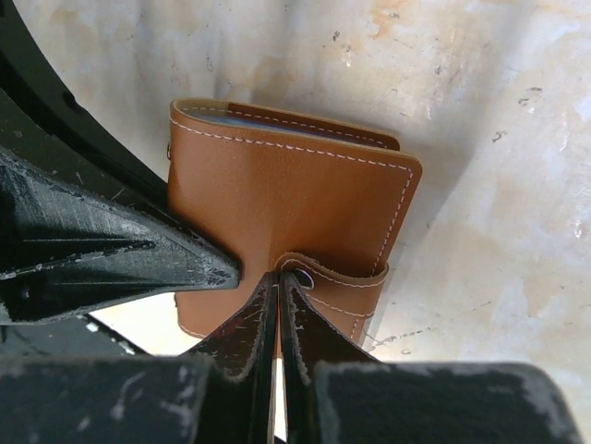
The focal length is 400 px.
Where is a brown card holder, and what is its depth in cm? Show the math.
Position in the image: (293, 184)
Edges: (181, 216), (399, 226)
Span in pixels = sqrt((399 - 181)^2 + (226 - 216)^2) = 218 px
Physical span ≈ 7.4 cm
Depth = focal length * physical span / span in pixels = 400 * 7.4 / 218 = 13.6 cm
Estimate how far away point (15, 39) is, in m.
0.116
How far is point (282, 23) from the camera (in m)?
0.139
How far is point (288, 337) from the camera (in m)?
0.087
